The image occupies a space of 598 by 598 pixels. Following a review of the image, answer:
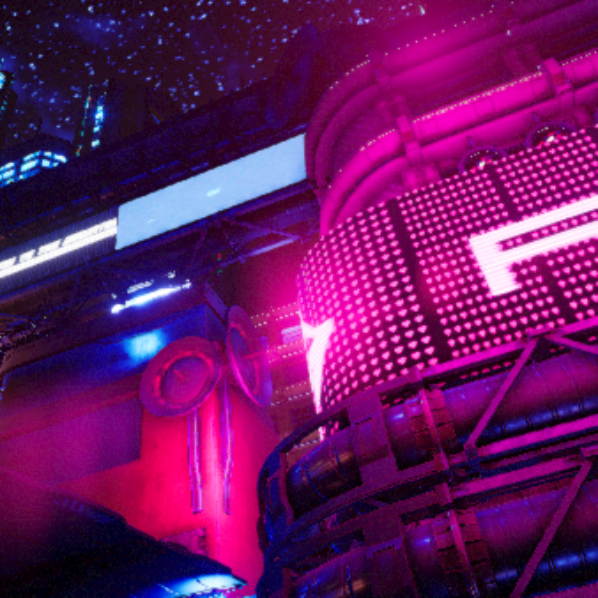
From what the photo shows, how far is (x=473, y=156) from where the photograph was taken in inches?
725

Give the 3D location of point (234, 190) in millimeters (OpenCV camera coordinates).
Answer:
(-3539, -5980, 32178)

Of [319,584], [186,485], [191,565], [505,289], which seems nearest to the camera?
[319,584]

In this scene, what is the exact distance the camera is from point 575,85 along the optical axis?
61.0ft

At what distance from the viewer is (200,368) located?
85.6ft

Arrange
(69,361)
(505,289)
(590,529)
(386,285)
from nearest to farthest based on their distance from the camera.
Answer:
1. (590,529)
2. (505,289)
3. (386,285)
4. (69,361)

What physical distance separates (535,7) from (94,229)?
25674 mm

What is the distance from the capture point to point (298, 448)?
46512mm

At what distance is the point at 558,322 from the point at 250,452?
64.2 feet

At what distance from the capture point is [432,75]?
73.2 feet

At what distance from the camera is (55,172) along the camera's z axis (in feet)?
118

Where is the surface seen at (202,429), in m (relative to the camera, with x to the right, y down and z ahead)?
(-4.33, 5.94, 25.51)

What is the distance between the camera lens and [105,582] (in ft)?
40.8

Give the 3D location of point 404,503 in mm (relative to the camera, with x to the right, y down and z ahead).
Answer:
(1862, 3607, 9683)

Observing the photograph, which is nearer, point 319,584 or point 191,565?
point 319,584

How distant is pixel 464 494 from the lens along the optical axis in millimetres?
9364

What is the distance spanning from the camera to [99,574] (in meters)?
11.3

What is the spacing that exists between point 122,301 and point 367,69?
20486mm

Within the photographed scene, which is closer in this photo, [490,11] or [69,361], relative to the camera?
[490,11]

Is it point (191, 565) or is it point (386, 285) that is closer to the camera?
point (191, 565)

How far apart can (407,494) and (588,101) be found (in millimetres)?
14327

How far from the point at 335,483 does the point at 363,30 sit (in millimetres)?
21674

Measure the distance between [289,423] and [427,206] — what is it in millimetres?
35784
